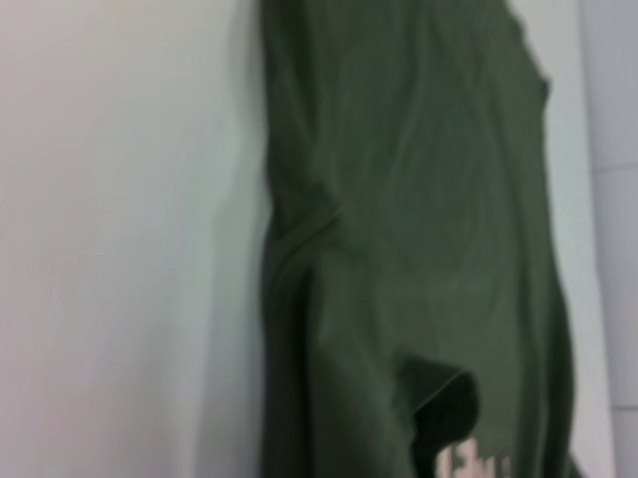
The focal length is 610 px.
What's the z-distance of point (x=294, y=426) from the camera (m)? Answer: 0.226
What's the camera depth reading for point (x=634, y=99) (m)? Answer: 0.995
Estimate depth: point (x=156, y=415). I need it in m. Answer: 0.175
